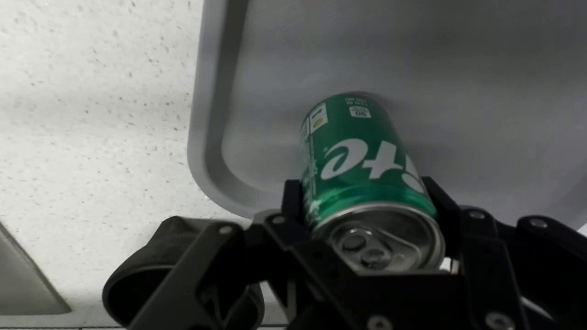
I'm wondering how far the spot at pixel (75, 130) is from the grey tray at (468, 92). (in millimeters)
The segment joining the grey tray at (468, 92) and the spot at pixel (75, 130) has a length of 261 millimeters.
Straight-line distance, the green can at (357, 151) to the spot at pixel (189, 101), in millimeters?
The straight-line distance between the green can at (357, 151) and the spot at pixel (189, 101) is 123 millimeters.
Need to know the nearer one: the green can at (357, 151) or the spot at pixel (556, 122).
Of the spot at pixel (556, 122) and the green can at (357, 151), the one nearer the lens is the green can at (357, 151).
What's the distance from my viewpoint to the spot at pixel (75, 130), in millimeters?
Along the camera's viewing axis, the spot at pixel (75, 130) is 230 millimeters out.
Distance of the grey tray at (468, 92) from the lens, in millimeters?
The camera sees the grey tray at (468, 92) at a depth of 208 millimeters.
what is distance between the spot at pixel (556, 122) and the spot at pixel (478, 101)
(in millimeters)
The distance from the spot at pixel (556, 122) to the spot at pixel (478, 101) is 59 millimeters.
Find the distance between the spot at pixel (476, 119) and the camera. (in millimeters)
Looking through the camera, the spot at pixel (476, 119) is about 220 millimeters away.
